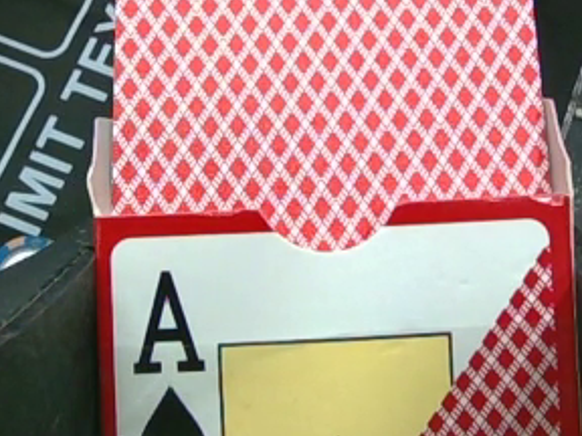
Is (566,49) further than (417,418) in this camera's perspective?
Yes

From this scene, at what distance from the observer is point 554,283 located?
105 mm

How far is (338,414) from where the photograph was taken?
0.348 ft

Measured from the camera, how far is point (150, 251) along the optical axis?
0.108 meters

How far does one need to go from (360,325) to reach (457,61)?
4.0cm

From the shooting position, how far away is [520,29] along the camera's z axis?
11.2 centimetres

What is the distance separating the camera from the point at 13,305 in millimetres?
96

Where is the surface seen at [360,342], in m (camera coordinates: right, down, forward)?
(0.009, 0.016, 0.106)

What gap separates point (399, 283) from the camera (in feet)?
0.346

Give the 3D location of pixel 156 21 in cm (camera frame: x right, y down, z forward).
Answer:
(-2.0, -2.9, 11.5)

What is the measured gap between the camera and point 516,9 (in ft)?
0.368

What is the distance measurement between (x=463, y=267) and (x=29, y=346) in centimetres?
5.4

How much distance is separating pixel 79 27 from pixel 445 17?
33.8 centimetres

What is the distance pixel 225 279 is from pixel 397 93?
0.035 metres

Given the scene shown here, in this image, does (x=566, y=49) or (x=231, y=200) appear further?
(x=566, y=49)

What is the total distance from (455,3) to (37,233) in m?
0.321

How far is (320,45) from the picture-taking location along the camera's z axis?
4.43 inches

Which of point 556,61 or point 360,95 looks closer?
point 360,95

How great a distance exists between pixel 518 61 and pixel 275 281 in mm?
47

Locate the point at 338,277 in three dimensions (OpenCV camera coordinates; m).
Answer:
(0.006, 0.008, 0.106)

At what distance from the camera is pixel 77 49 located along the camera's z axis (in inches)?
16.24
